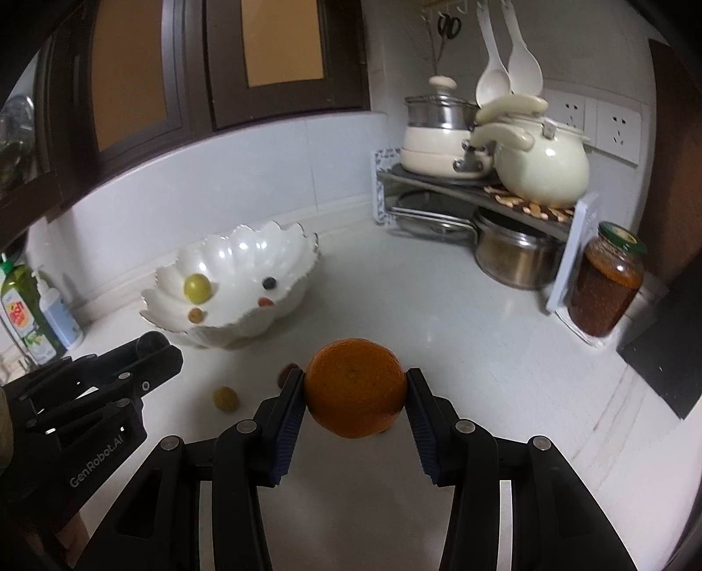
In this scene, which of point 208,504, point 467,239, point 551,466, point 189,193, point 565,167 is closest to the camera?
point 551,466

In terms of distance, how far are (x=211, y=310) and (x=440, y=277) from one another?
35.7 cm

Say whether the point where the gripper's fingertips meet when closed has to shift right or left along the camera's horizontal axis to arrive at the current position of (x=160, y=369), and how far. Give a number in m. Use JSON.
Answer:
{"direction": "left", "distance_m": 0.109}

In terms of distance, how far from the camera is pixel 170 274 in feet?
1.244

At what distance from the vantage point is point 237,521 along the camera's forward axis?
4.0 centimetres

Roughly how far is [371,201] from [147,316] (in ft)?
1.644

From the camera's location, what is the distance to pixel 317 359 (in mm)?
110

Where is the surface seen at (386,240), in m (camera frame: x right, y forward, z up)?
(0.062, 0.518, 0.120)

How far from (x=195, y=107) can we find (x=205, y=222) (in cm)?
24.8

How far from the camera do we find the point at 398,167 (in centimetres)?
47.6

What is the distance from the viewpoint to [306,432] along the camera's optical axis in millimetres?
226

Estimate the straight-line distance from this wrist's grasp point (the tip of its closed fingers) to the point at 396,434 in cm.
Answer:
12.6

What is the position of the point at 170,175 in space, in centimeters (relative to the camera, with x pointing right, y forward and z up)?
(-33.3, 36.6, 22.9)

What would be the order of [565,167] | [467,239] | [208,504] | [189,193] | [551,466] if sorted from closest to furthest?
[551,466], [208,504], [565,167], [189,193], [467,239]

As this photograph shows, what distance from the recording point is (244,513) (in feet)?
0.141

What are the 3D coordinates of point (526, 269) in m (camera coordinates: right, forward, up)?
(0.254, 0.341, 0.048)

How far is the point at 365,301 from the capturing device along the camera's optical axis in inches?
14.66

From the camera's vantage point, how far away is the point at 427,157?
383mm

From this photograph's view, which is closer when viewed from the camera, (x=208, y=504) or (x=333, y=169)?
(x=208, y=504)

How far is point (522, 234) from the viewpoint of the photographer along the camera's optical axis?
1.013 feet

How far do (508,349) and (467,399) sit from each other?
0.091 metres

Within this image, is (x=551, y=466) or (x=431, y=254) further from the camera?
(x=431, y=254)

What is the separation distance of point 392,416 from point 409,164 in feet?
1.431

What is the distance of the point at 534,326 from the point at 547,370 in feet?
0.254

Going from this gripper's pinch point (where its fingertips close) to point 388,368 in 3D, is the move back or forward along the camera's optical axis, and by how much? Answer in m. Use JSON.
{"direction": "back", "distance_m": 0.024}

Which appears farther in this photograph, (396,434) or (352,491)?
(396,434)

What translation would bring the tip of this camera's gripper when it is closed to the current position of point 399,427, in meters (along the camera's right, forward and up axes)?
(0.039, 0.095, -0.077)
